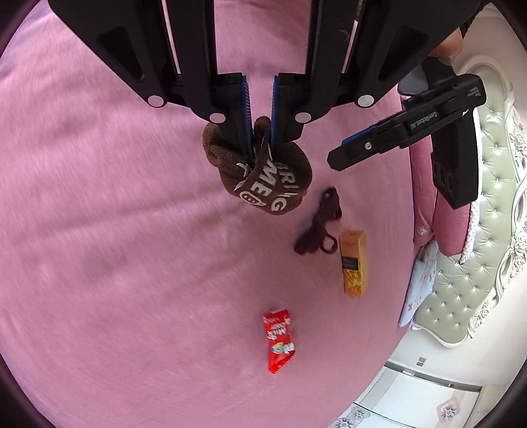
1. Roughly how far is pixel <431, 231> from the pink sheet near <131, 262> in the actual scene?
37.1 in
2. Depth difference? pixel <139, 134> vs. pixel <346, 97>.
2.4 in
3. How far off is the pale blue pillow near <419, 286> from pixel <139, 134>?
48.3 in
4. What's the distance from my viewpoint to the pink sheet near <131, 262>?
5.2 in
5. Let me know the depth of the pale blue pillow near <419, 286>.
30.7 in
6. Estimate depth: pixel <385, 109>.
17.1 in
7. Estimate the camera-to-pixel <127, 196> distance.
5.0 in
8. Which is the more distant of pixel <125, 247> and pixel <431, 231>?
Pixel <431, 231>
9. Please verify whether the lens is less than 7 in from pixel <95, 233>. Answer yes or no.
Yes
